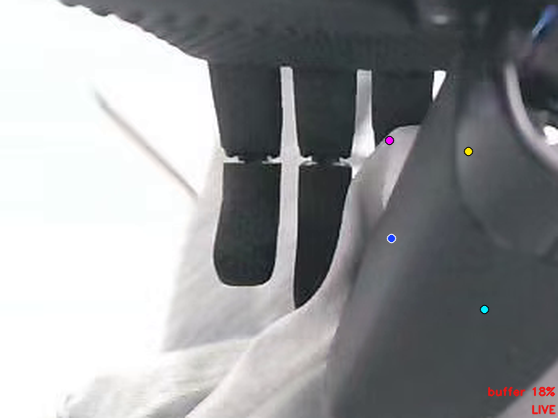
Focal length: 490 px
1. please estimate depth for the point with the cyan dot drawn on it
6.5 cm or so.
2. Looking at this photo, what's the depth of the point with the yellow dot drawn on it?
It's about 5.4 cm away.
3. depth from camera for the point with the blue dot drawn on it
Estimated at 7.0 cm.
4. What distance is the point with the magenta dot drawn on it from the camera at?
The camera is 11.3 cm from the point with the magenta dot drawn on it.
